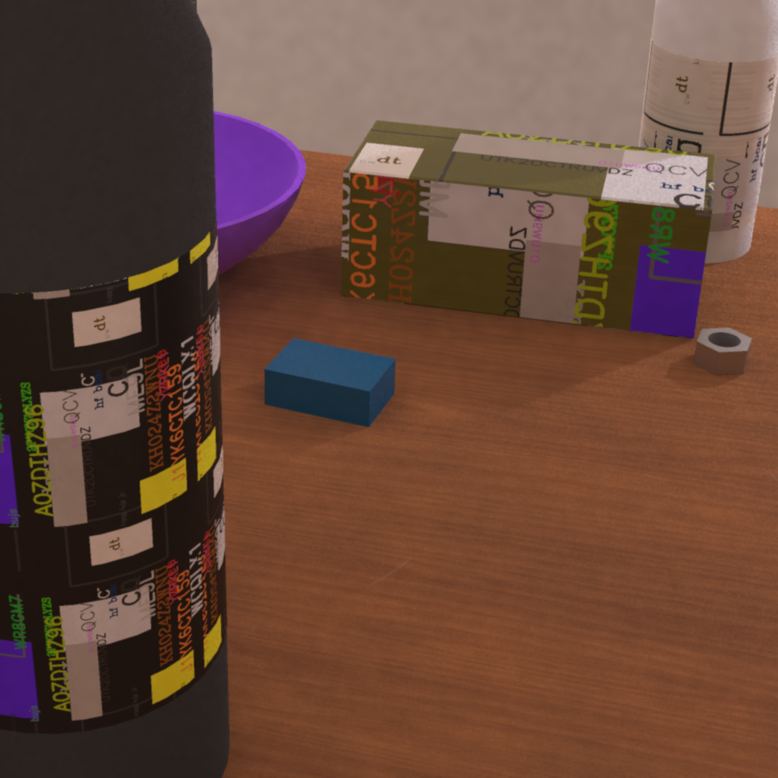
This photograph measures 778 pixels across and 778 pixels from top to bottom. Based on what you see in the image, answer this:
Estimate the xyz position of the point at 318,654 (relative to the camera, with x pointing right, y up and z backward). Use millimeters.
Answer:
(-20, -75, -438)

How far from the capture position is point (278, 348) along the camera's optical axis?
0.597 m

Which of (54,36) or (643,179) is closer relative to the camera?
(54,36)

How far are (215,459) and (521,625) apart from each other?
0.140m

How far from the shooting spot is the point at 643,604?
1.521ft

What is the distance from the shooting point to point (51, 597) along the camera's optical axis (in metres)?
0.331

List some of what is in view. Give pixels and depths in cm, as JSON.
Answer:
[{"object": "box", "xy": [527, 227], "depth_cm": 60.6}]

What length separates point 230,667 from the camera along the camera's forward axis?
43.2 centimetres

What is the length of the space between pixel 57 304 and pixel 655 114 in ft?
1.364

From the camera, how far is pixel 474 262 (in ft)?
2.027

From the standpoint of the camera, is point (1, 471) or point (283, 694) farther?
point (283, 694)

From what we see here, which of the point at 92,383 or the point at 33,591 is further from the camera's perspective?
the point at 33,591

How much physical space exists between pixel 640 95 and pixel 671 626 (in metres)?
0.630

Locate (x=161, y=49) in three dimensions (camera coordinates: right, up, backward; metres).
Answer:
(-0.043, 0.064, -0.292)

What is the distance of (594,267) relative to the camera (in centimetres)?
60.8

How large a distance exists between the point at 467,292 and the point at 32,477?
33.1cm

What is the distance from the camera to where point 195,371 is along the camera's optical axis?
32.9cm

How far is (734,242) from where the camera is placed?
2.224 feet
